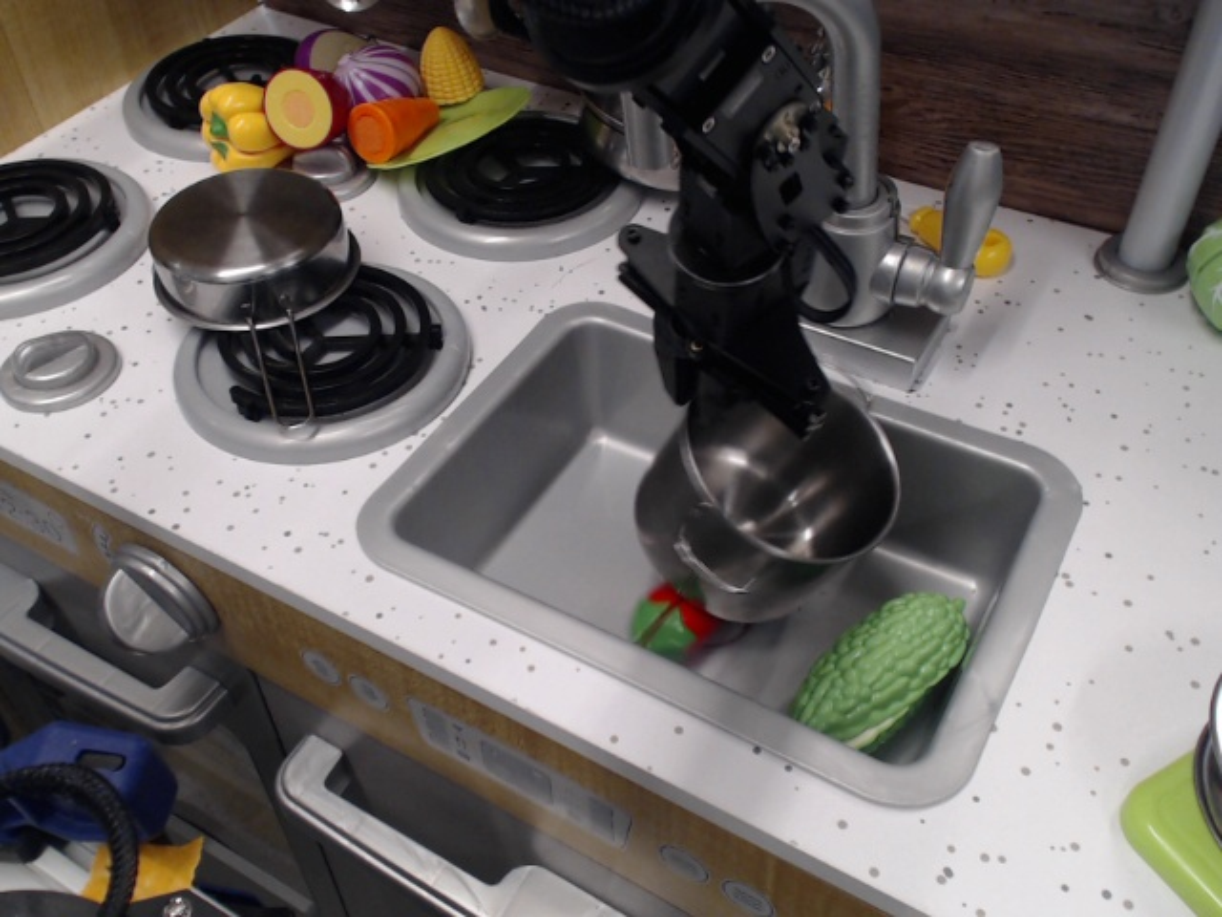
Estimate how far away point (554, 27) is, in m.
0.25
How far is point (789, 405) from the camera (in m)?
0.42
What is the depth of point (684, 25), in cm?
24.2
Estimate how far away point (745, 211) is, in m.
0.35
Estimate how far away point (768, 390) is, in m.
0.43
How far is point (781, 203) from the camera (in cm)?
34.0
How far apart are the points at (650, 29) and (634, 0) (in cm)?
0.9
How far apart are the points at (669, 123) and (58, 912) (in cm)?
26.3
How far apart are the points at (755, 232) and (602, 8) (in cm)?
14.3
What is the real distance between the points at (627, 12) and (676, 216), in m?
0.15
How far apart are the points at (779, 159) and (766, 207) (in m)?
0.02
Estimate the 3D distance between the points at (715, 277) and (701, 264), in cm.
0.7
